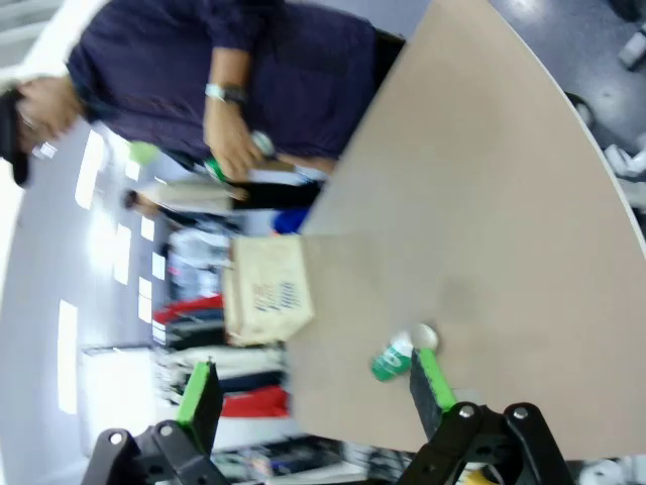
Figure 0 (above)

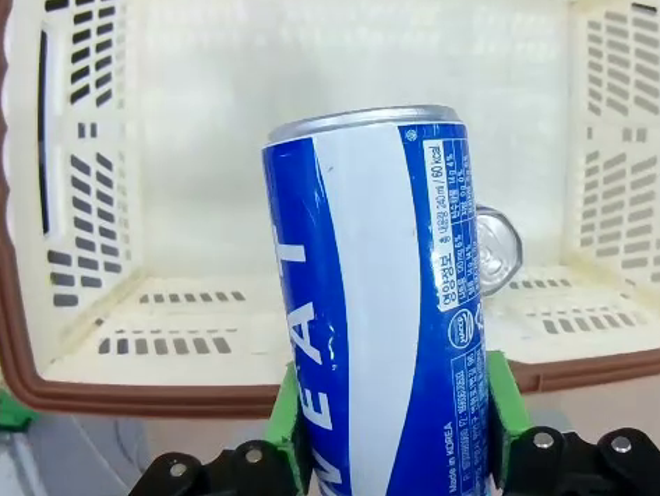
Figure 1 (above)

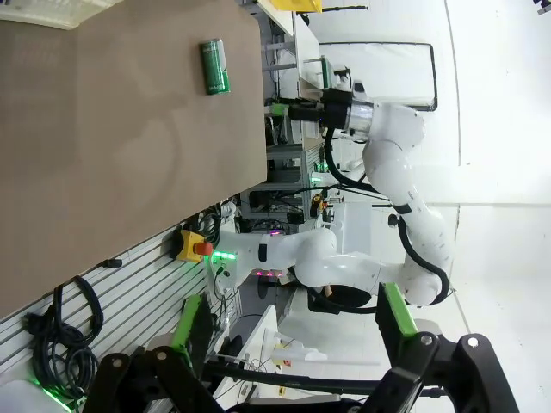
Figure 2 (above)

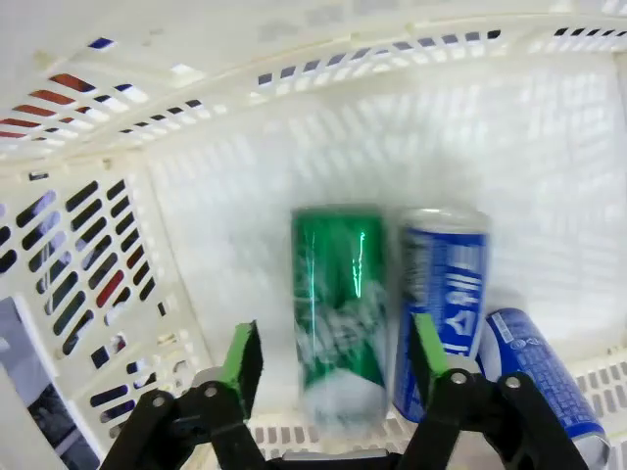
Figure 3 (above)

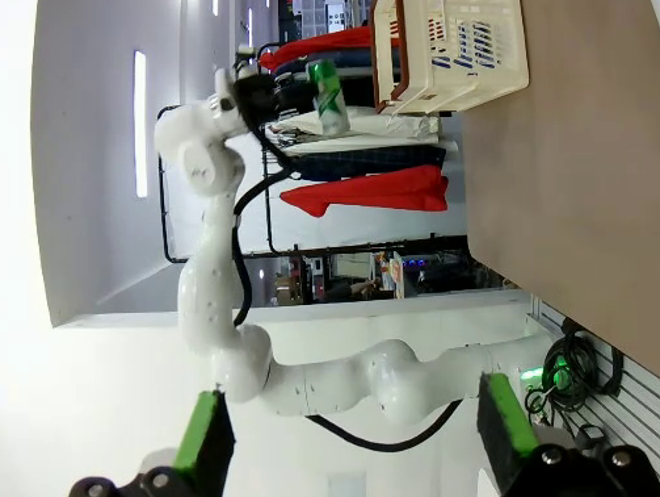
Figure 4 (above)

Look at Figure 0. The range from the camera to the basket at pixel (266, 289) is 96.3 centimeters.
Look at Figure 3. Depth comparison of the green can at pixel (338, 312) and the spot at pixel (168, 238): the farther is the spot at pixel (168, 238).
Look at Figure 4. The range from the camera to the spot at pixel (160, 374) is 199.5 centimeters.
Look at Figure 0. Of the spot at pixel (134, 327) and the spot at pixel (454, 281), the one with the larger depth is the spot at pixel (134, 327).
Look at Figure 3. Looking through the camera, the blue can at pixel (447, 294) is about 17.3 centimeters away.
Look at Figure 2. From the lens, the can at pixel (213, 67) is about 66.0 centimeters away.
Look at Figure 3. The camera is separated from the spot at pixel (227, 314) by 26.1 centimeters.
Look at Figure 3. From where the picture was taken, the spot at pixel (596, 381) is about 19.2 centimeters away.
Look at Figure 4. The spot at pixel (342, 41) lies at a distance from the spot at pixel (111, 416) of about 207.4 centimeters.
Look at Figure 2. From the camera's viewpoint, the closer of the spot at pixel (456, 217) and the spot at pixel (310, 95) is the spot at pixel (310, 95).
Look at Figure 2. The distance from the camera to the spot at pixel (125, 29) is 41.6 centimeters.
